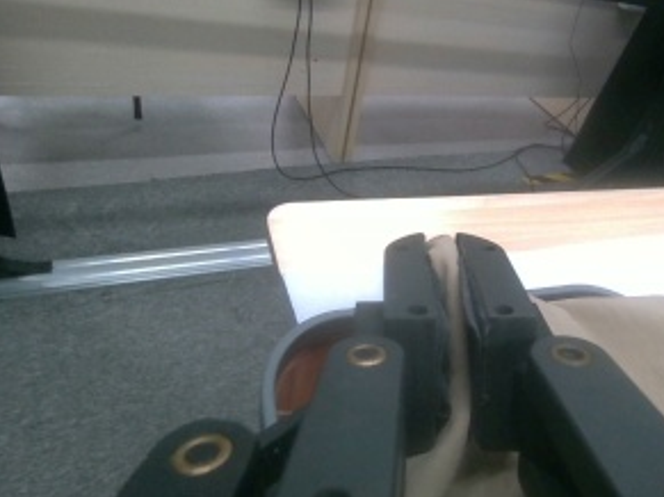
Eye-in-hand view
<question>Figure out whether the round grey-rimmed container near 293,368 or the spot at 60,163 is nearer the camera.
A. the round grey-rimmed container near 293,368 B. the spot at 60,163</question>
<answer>A</answer>
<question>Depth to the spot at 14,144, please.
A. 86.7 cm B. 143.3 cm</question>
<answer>B</answer>
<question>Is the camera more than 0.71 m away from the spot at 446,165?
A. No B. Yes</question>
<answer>B</answer>
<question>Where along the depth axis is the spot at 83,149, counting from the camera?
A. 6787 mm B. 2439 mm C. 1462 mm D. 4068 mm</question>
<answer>C</answer>
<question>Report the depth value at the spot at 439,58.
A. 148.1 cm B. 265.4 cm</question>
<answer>A</answer>
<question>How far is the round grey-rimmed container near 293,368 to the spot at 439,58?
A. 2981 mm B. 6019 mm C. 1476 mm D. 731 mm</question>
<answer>C</answer>
